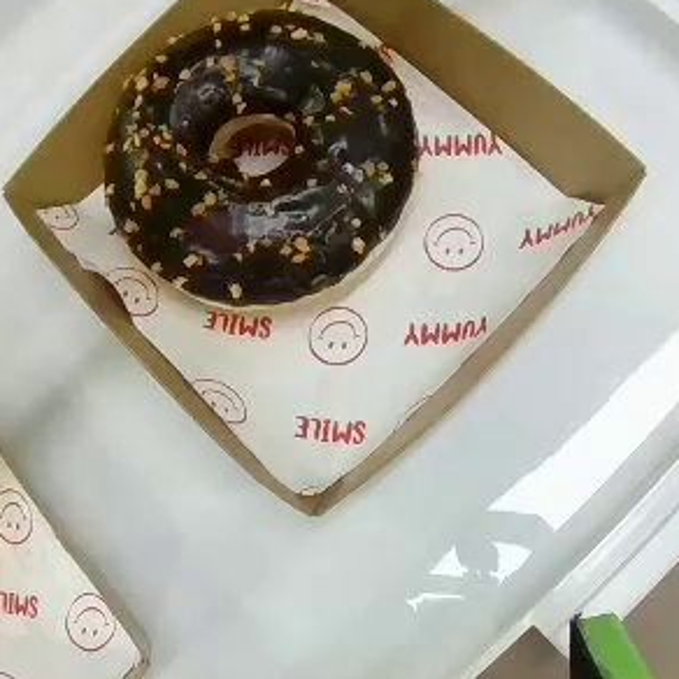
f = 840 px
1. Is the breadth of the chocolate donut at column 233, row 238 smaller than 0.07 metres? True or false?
False
